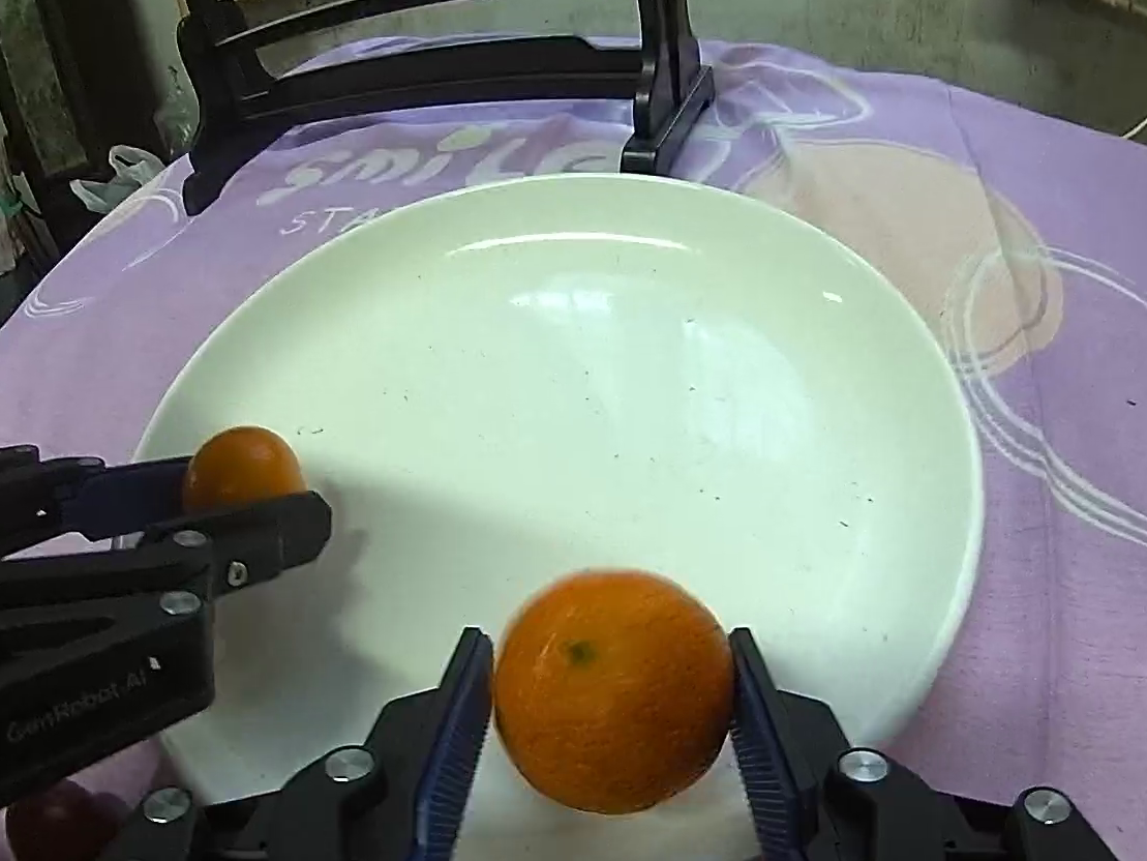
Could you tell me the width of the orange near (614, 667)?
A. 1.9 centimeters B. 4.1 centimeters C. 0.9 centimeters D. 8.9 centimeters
B.
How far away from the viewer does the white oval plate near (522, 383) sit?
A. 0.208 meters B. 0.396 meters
A.
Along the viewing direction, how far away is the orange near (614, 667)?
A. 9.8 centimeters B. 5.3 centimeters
A.
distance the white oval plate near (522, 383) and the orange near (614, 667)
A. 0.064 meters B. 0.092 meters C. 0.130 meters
C.
